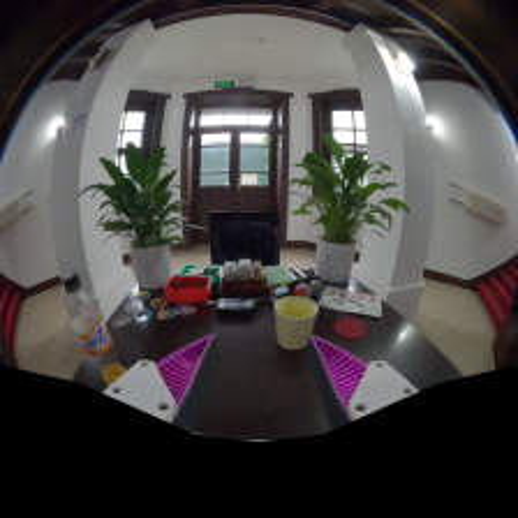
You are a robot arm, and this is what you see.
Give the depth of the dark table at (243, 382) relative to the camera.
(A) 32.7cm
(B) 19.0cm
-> A
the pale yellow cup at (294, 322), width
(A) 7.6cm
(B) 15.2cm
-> A
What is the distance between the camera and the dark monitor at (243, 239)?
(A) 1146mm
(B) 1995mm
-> A
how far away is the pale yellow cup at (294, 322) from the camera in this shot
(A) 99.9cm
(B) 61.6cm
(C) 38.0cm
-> C
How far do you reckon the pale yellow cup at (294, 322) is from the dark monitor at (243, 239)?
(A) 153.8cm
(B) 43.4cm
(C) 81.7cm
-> C
